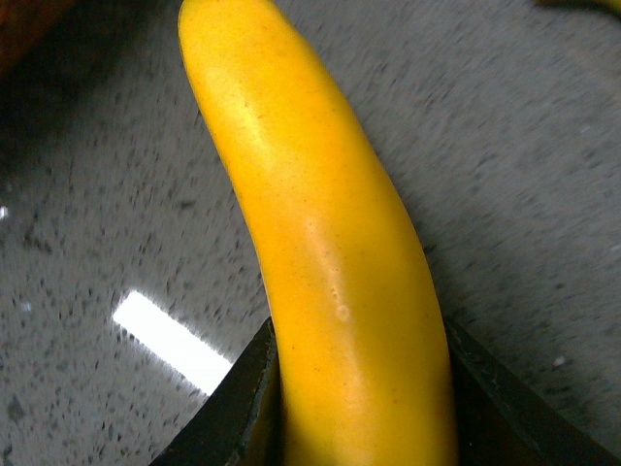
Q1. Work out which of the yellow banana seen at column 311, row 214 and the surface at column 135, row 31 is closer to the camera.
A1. The yellow banana seen at column 311, row 214

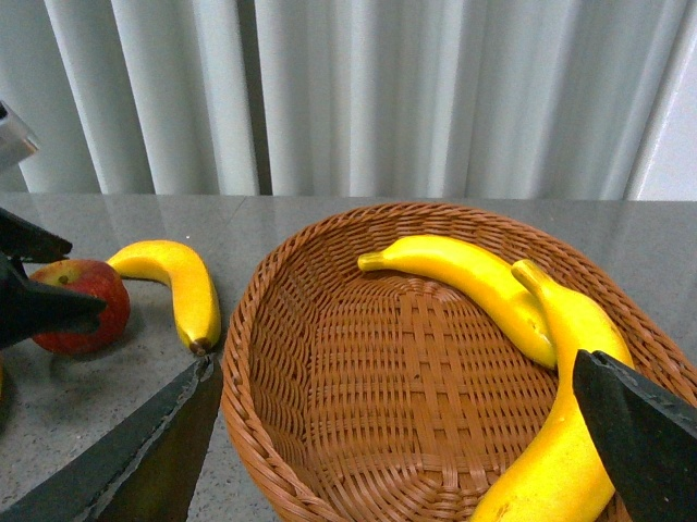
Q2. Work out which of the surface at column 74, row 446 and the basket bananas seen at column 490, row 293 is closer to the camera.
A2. The surface at column 74, row 446

